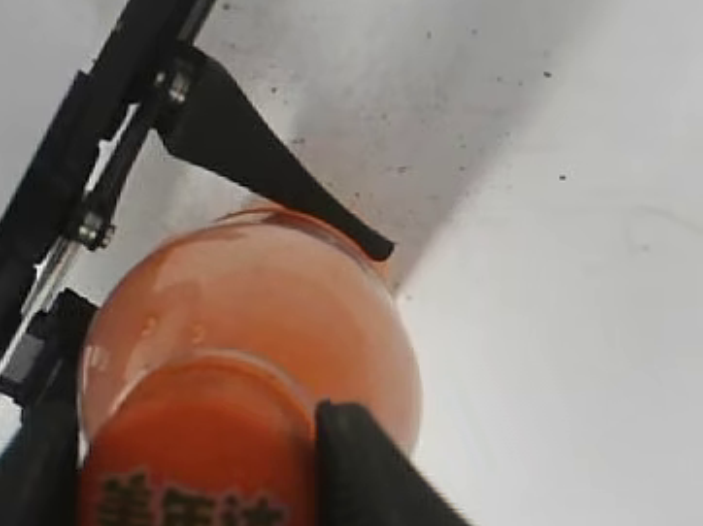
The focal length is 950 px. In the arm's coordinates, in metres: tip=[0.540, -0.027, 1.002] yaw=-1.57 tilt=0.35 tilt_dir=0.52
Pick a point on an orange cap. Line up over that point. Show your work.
Orange cap: at (200, 517)
Going straight down, the gripper lands at: (201, 480)
Error right in the image ≈ 0.002 m
Error up in the image ≈ 0.000 m
Image right, in the arm's axes = (cos(yaw), sin(yaw)) = (cos(-1.57), sin(-1.57)) = (0.001, -1.000)
Image up, in the arm's axes = (-sin(yaw), cos(yaw)) = (1.000, 0.001)
Move = error right · image right + error up · image up = 0.002 · (0.001, -1.000) + 0.000 · (1.000, 0.001) = (0.000, -0.002) m
Target = tip + move = (0.540, -0.027) + (0.000, -0.002) = (0.540, -0.029) m
Distance to move = √(0.000² + (-0.002)²) = 0.002 m
Lined up before moving (within 0.02 m)? 0.002 < 0.02, so yes
